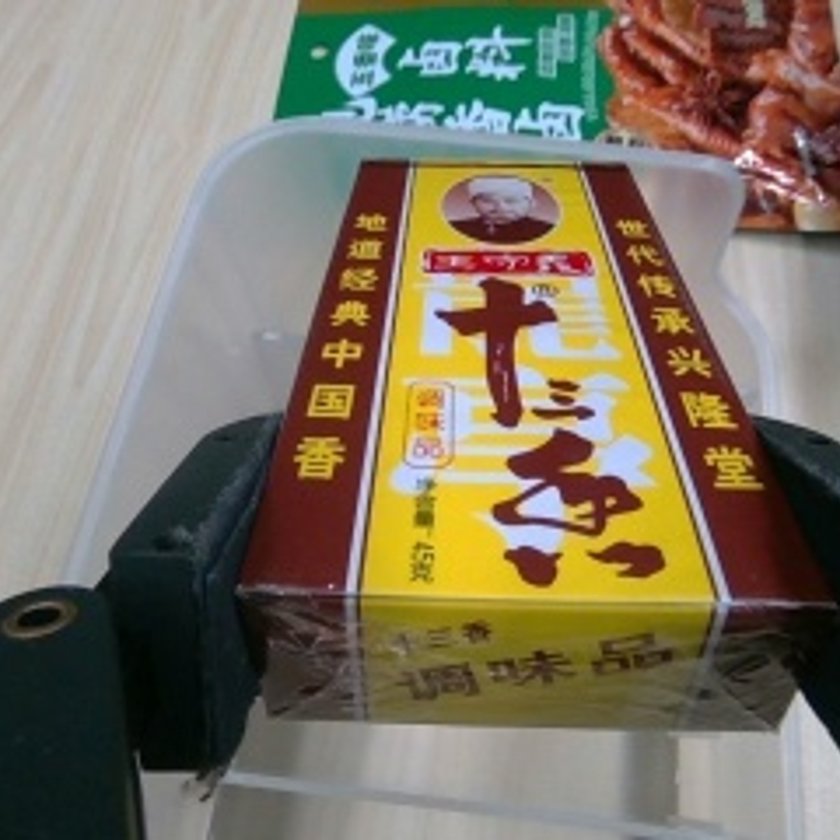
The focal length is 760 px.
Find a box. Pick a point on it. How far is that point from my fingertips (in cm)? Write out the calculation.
Where the fingertips would meet: at (509, 471), depth: about 11.4 cm
Box: at (530, 565), depth: about 7.5 cm
Ahead = object depth - fingertip depth = 7.5 - 11.4 = -3.9 cm
Right of the fingertips: about -0.1 cm
Down from the fingertips: about 0.7 cm
Total distance = sqrt(ahead^2 + right^2 + down^2) = sqrt((-3.9)^2 + (-0.1)^2 + 0.7^2) = 4.0 cm
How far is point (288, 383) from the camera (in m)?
0.21
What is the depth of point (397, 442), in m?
0.09
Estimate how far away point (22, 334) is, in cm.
25.9
